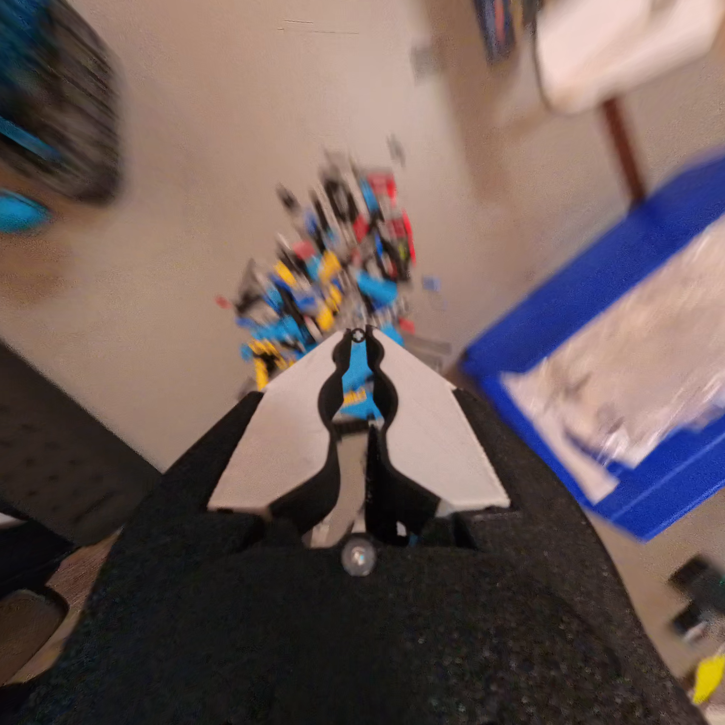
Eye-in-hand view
(1) Which is the far one, the spot at pixel (359, 152) or the spot at pixel (412, 467)?
Solution: The spot at pixel (359, 152)
(2) Work out how far the spot at pixel (435, 50) is from the camera's viewpoint. I need it in metres. Round it.
Solution: About 0.23 m
(3) Quick one: depth of the spot at pixel (116, 42) in metres? Round it.
Solution: About 0.20 m
(4) Which one is closer up, the spot at pixel (51, 656) or the spot at pixel (485, 226)?
Solution: The spot at pixel (485, 226)
